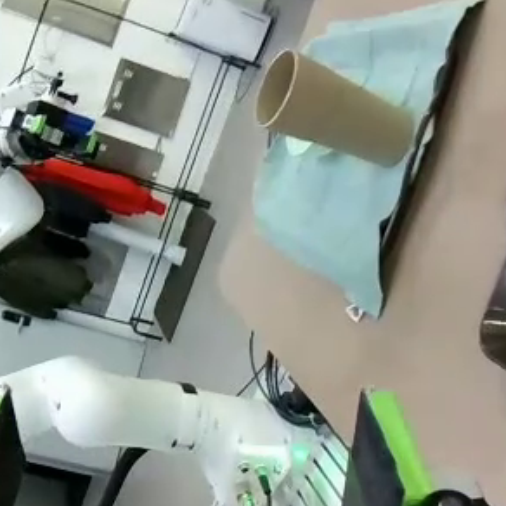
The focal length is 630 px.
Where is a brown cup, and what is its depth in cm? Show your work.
Position in the image: (309, 103)
Edge pixels: (325, 144), (347, 78)
Size in the image = √((347 − 325)² + (144 − 78)²) = 70 px
True size ≈ 7.1 cm
Distance from the camera = focal length × true size / size in the image = 630 × 7.1 / 70 = 63.9 cm
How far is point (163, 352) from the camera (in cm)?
411.7
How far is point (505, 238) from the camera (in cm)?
47.2
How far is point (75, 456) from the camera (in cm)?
425.0
